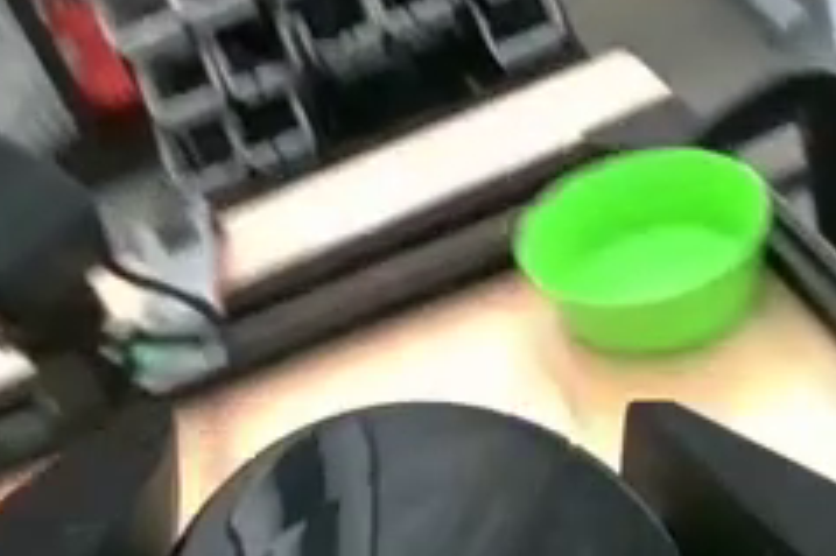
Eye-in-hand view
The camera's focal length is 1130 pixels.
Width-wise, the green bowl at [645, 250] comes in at 117 millimetres.
